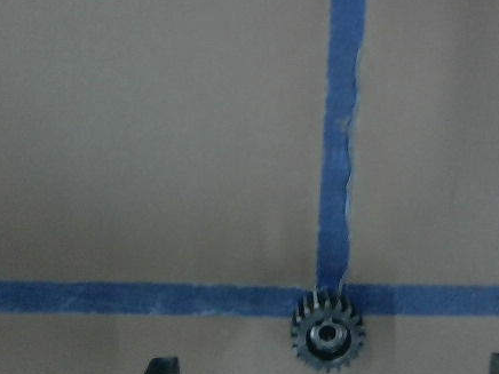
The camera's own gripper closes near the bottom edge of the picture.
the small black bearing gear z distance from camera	6 inches
